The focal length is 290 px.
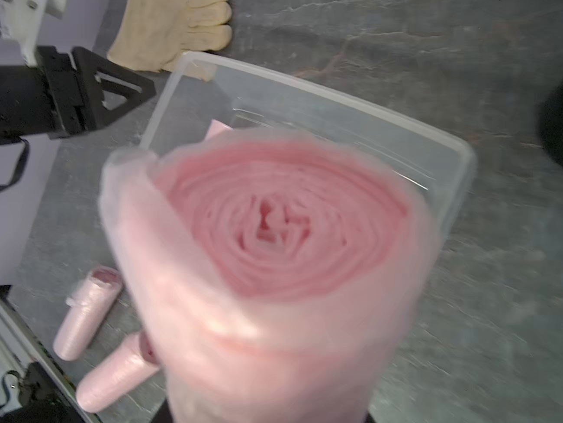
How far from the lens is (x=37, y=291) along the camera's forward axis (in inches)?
19.11

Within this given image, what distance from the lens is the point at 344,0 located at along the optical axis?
34.9 cm

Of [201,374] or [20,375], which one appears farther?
[20,375]

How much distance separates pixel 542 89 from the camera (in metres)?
0.27

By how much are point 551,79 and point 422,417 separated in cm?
29.4

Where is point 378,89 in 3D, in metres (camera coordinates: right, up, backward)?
(0.100, 0.119, -0.321)

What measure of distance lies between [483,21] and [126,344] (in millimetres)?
503

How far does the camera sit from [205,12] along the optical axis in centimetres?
40.7

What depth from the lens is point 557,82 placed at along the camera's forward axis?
10.62 inches

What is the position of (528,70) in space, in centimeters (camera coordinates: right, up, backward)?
(21.4, 11.4, -27.8)

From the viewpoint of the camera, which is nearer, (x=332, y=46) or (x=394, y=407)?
(x=394, y=407)

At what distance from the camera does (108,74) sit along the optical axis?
0.832 ft

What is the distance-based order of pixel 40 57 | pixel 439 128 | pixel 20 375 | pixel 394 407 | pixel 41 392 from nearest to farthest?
pixel 40 57, pixel 394 407, pixel 439 128, pixel 41 392, pixel 20 375

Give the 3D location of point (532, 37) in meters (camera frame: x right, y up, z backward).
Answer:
(0.219, 0.142, -0.281)

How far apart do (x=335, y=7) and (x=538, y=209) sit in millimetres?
281

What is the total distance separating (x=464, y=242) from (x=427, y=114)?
119mm

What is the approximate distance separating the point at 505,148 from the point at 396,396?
22.8 cm

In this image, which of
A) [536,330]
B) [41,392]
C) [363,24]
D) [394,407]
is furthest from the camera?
[41,392]

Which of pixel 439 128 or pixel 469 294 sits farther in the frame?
pixel 439 128

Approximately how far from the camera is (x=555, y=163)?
261 mm

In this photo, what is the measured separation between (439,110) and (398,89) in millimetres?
44

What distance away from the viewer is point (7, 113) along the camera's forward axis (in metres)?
0.21

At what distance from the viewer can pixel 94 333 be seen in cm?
41.8
